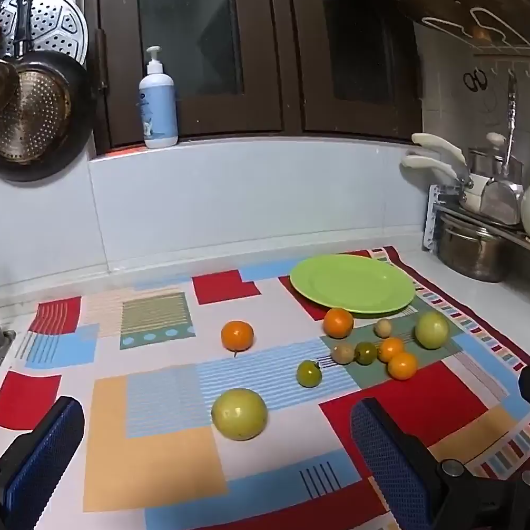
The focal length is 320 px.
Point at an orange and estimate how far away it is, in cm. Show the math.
Location: (236, 335)
Edge pixels: (221, 336), (253, 336)
Apparent size = 253 − 221 = 32 px
Real size ≈ 4.0 cm
Depth = focal length × real size / apparent size = 320 × 4.0 / 32 = 40.0 cm
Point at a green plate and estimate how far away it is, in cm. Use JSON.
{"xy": [345, 281], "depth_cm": 54.5}
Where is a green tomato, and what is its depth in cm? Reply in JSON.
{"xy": [432, 326], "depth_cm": 34.9}
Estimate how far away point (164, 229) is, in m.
0.56
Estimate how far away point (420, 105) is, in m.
0.58
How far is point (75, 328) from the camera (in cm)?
48.4
